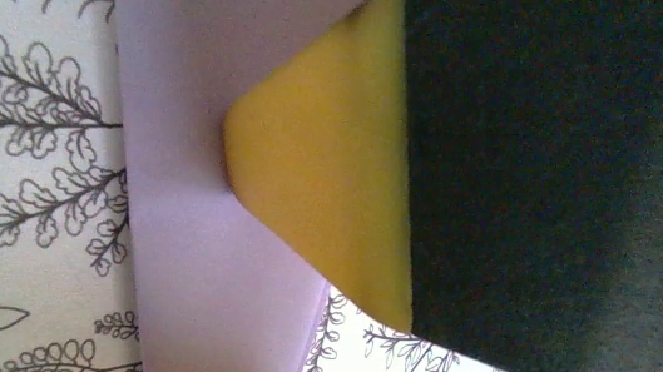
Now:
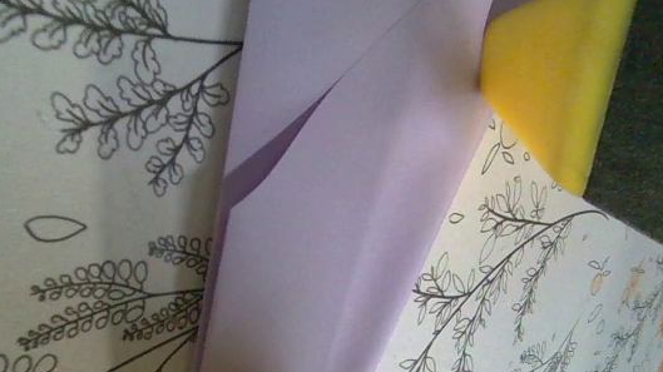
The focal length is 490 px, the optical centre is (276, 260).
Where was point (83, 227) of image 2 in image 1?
[25, 314]
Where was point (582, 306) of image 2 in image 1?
hidden
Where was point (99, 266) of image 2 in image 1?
[44, 349]
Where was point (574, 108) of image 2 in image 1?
moved
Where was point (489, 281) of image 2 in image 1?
hidden
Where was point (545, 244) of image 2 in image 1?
hidden
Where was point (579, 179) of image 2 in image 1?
moved
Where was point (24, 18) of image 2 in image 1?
out of view
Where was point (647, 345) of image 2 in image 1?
hidden
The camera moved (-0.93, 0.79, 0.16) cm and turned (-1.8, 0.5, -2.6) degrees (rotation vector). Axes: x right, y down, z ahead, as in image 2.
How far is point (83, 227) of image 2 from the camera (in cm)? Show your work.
Match in image 1: (25, 314)
Lens distortion: small
With the camera's turn undone = (25, 314) rotated by (1.8, -0.5, 2.6) degrees = (18, 287)
Shift in x = 18 - 83 = -65 px
Pixels from centre = 18 - 276 = -258 px
Depth = (focal length * move right - pixels from centre * move ahead) / shift = (490 * (-0.93) - (-258) * 0.16) / (-65) = (-455.7 - (-41.28)) / (-65) = -414.42 / (-65) = 6.4 cm
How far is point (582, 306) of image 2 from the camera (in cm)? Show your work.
Match in image 1: hidden, so can't triangulate
Depth by eye: about 17.2 cm
